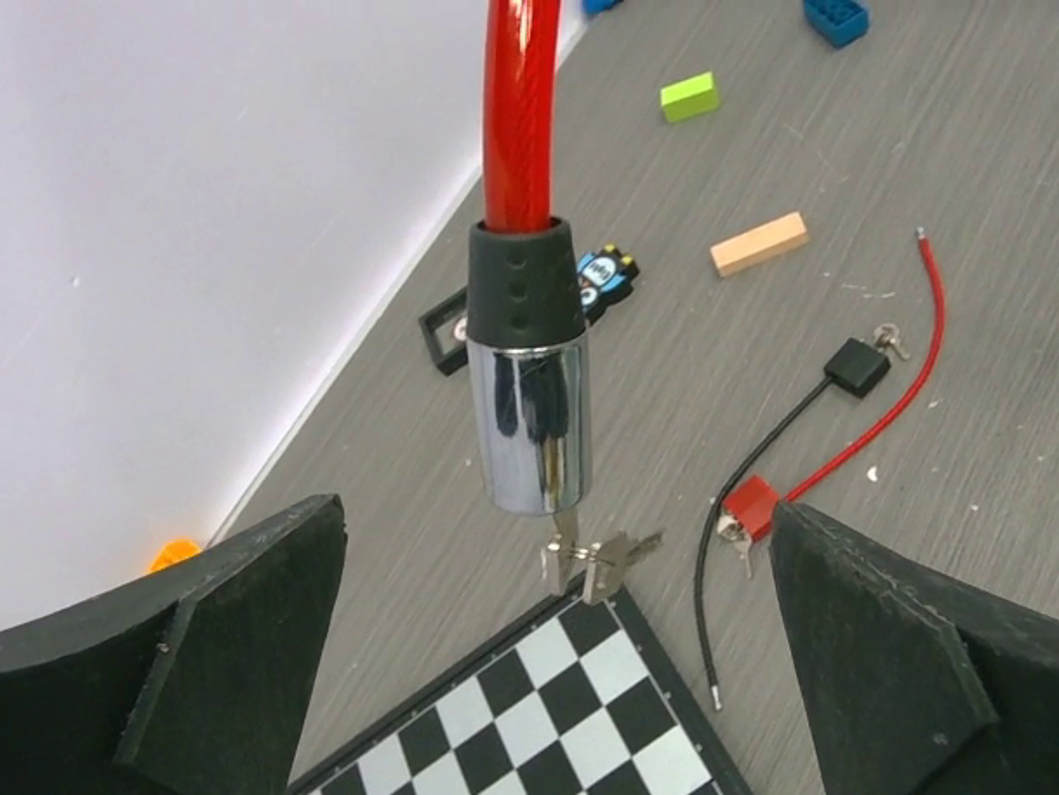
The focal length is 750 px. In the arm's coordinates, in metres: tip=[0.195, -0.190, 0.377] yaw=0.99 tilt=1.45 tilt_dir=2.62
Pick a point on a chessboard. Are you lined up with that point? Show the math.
Chessboard: pixel (550, 743)
Where the gripper would land if lowered straight down: (829, 761)
Error right in the image ≈ -0.167 m
Error up in the image ≈ 0.017 m
Image right, in the arm's axes = (cos(yaw), sin(yaw)) = (cos(0.99), sin(0.99)) = (0.549, 0.836)
Image up, in the arm's axes = (-sin(yaw), cos(yaw)) = (-0.836, 0.549)
Move = error right * image right + error up * image up = -0.167 * (0.549, 0.836) + 0.017 * (-0.836, 0.549) = (-0.106, -0.130) m
New position = tip + move = (0.195, -0.190) + (-0.106, -0.130) = (0.089, -0.320) m
Length of the move = sqrt((-0.106)^2 + (-0.130)^2) = 0.168 m
Lined up (within 0.02 m)? 0.168 >= 0.02, so no
